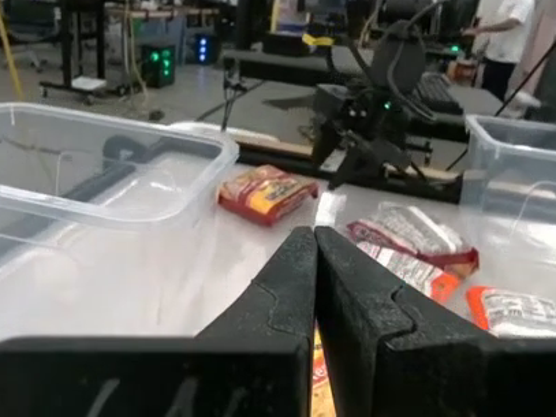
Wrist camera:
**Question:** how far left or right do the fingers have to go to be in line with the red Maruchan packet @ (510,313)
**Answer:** right 0.206 m

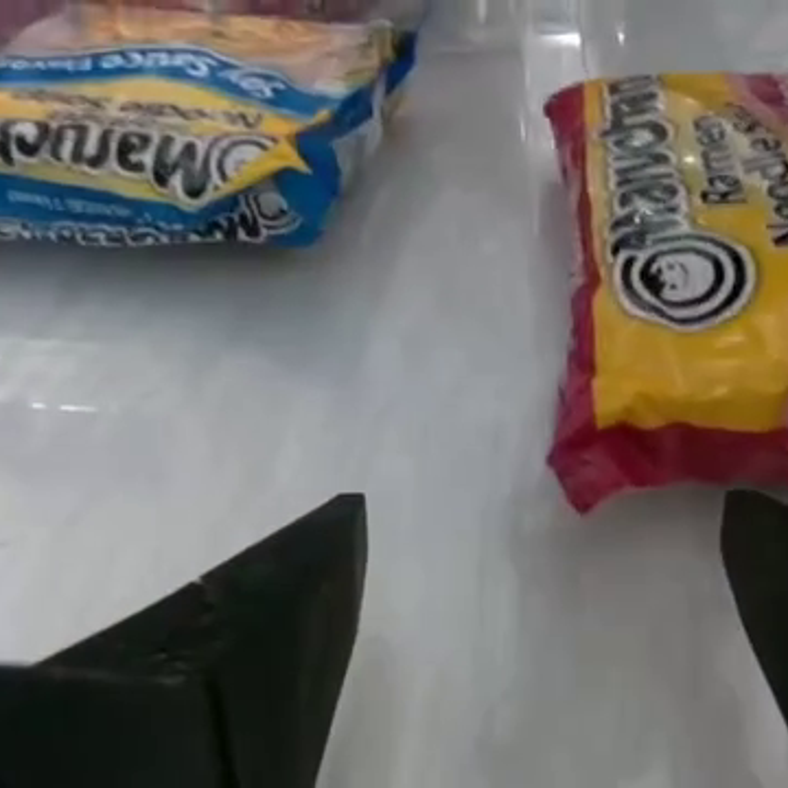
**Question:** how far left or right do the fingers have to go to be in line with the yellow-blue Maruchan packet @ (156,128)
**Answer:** left 0.087 m

